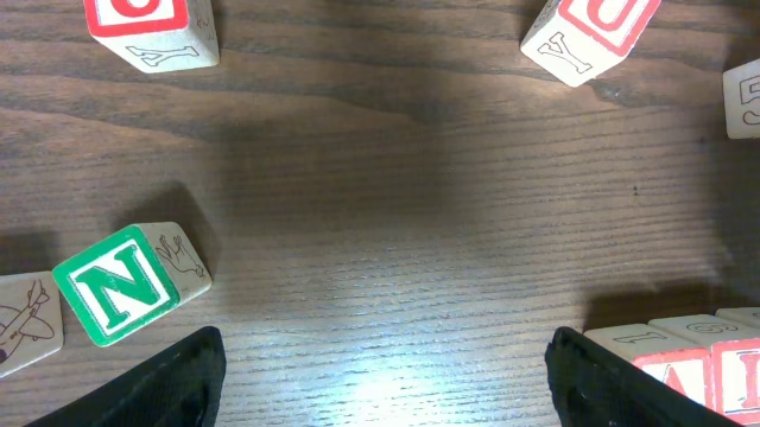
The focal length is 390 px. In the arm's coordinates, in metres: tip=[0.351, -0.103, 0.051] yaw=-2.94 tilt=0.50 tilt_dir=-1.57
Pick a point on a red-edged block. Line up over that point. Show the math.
Red-edged block: at (671, 357)
Spot straight below the gripper: (363, 302)
Offset right in the image ≈ 0.107 m
Offset up in the image ≈ -0.015 m
Image right, in the arm's axes = (cos(yaw), sin(yaw)) = (cos(-2.94), sin(-2.94)) = (-0.980, -0.200)
Image up, in the arm's axes = (-sin(yaw), cos(yaw)) = (0.200, -0.980)
Move = offset right · image right + offset up · image up = 0.107 · (-0.980, -0.200) + (-0.015) · (0.200, -0.980) = (-0.108, -0.007) m
New position = tip + move = (0.351, -0.103) + (-0.108, -0.007) = (0.243, -0.110) m
Length of the move = √((-0.108)² + (-0.007)²) = 0.108 m
Lined up to begin with (within 0.02 m)? 0.108 ≥ 0.02, so no
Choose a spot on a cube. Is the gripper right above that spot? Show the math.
Cube: at (30, 300)
Spot straight below the gripper: (363, 302)
Offset right in the image ≈ -0.116 m
Offset up in the image ≈ 0.003 m
Image right, in the arm's axes = (cos(yaw), sin(yaw)) = (cos(-2.94), sin(-2.94)) = (-0.980, -0.200)
Image up, in the arm's axes = (-sin(yaw), cos(yaw)) = (0.200, -0.980)
Move = offset right · image right + offset up · image up = -0.116 · (-0.980, -0.200) + 0.003 · (0.200, -0.980) = (0.114, 0.020) m
New position = tip + move = (0.351, -0.103) + (0.114, 0.020) = (0.465, -0.083) m
Length of the move = √(0.114² + 0.020²) = 0.116 m
Lined up (within 0.02 m)? 0.116 ≥ 0.02, so no
